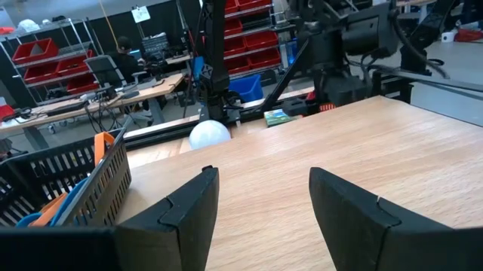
Input: What's the distance from my viewpoint to the pale wooden board at x=404, y=150?
Output: The pale wooden board at x=404, y=150 sits about 7.3 in away.
Input: Please report the left/right offset of the pale wooden board at x=404, y=150 from the gripper.
Output: Something like 4.5 in right.
